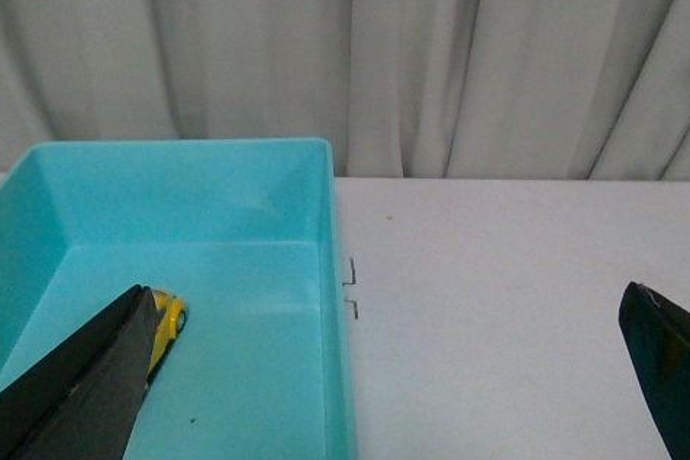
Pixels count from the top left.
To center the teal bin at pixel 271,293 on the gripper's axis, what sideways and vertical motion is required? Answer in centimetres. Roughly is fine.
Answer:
left 5 centimetres, down 25 centimetres
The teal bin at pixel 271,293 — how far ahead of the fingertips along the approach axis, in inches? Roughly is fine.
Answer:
about 11 inches
